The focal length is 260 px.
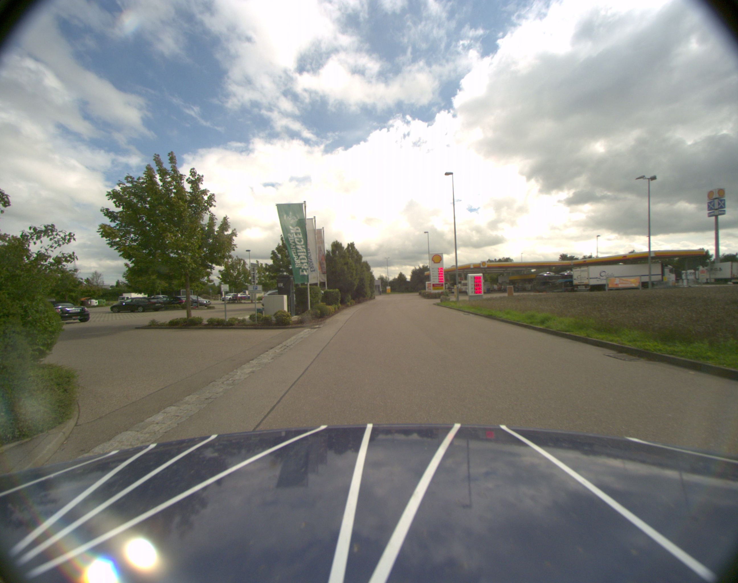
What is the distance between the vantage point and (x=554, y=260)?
165ft

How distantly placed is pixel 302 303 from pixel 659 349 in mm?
14961

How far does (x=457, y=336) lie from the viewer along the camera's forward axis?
8.81m

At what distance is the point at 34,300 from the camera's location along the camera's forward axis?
10.5 ft

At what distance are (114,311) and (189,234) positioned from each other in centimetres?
2144

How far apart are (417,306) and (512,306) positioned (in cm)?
991

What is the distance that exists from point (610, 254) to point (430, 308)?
145 ft

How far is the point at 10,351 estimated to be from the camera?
100 inches

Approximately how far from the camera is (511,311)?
12.6 metres

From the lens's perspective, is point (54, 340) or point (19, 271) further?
point (54, 340)

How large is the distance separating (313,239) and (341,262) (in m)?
5.86

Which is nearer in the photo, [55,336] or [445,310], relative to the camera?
[55,336]

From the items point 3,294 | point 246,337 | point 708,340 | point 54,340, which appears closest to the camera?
point 3,294

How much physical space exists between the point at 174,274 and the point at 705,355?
16014 mm

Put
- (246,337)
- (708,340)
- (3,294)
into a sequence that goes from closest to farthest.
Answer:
(3,294), (708,340), (246,337)

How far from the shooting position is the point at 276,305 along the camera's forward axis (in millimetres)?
13205

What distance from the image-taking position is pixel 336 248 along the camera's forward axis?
24008 millimetres

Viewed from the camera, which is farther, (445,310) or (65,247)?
(445,310)

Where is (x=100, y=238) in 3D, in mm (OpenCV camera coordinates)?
(-12003, -2492, 11504)

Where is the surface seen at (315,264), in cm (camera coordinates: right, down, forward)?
(-376, -206, 1764)

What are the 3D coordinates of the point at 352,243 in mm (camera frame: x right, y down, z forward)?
(-2209, -6088, 30921)

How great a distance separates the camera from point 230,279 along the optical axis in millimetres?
42280

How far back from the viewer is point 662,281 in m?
40.2
